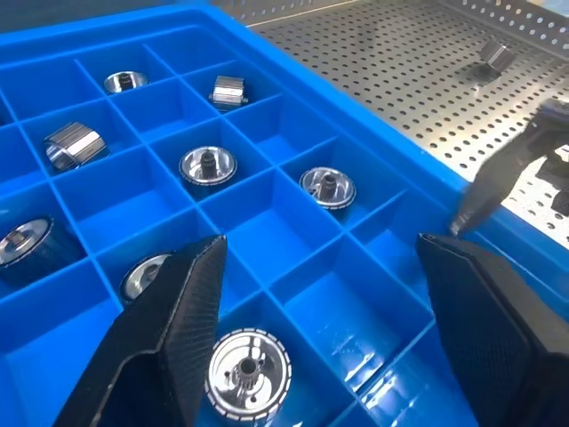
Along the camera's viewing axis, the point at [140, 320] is 64 mm out.
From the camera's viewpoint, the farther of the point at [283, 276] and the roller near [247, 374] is the point at [283, 276].
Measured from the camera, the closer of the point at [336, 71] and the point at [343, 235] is the point at [343, 235].
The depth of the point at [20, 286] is 159 mm.
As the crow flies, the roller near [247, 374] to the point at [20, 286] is 114 mm.
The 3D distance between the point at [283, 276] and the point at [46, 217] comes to 118 mm.
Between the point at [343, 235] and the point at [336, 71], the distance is 272 mm.
